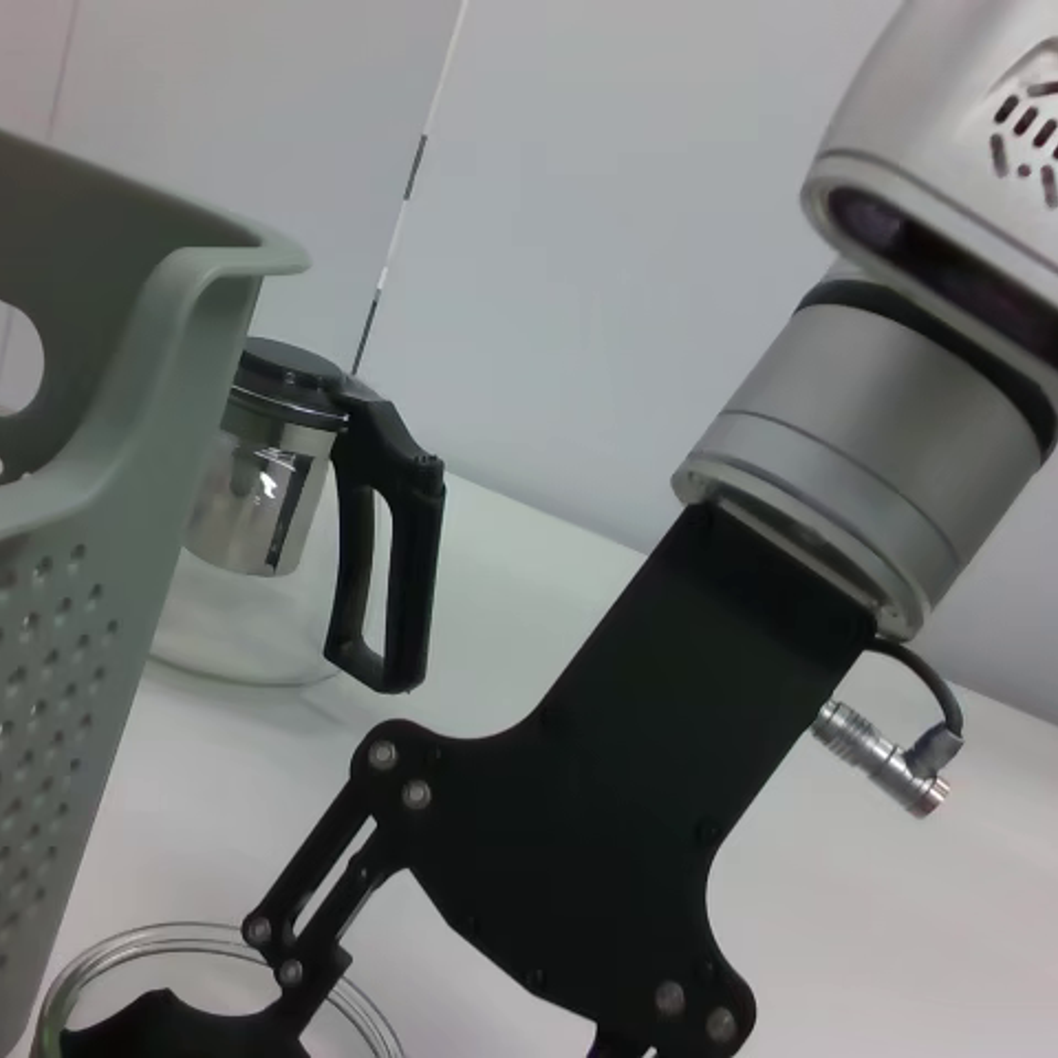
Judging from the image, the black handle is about 10.7 centimeters long.
